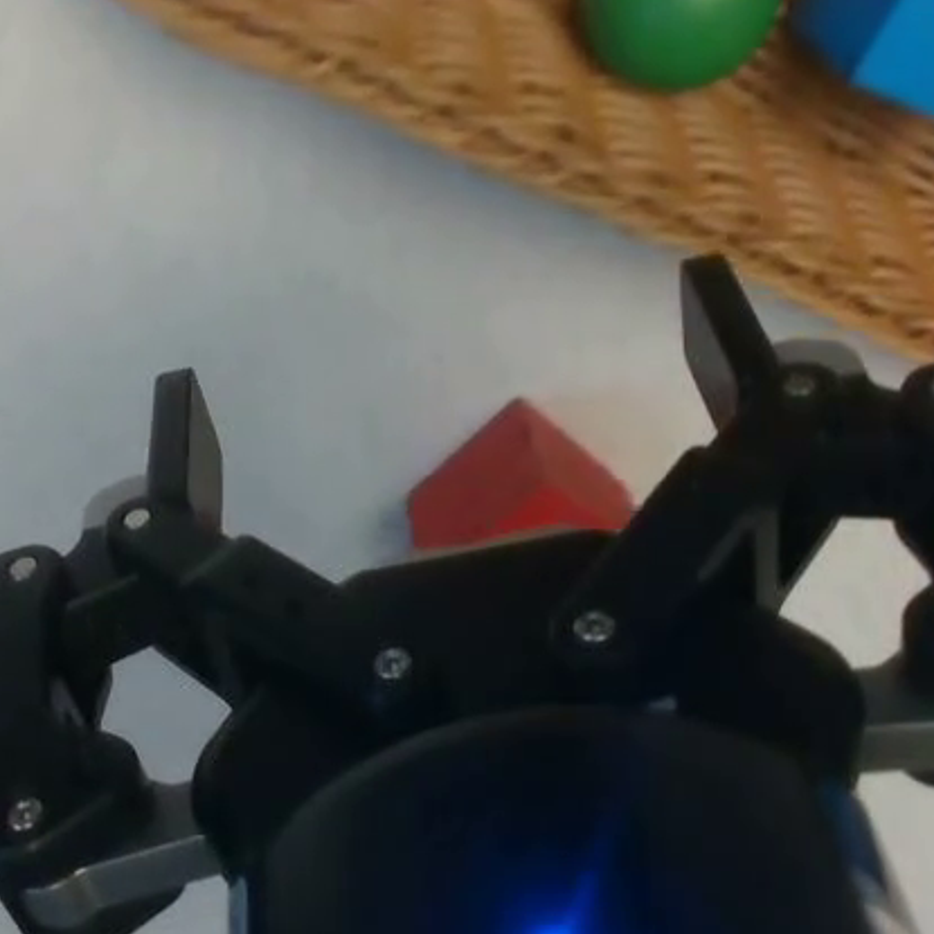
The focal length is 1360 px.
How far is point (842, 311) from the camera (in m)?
0.318
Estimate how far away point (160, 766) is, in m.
0.499
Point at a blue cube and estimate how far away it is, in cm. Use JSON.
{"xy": [908, 32], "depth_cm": 28.3}
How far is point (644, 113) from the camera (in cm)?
32.3
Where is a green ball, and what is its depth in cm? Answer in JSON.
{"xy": [667, 28], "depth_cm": 30.9}
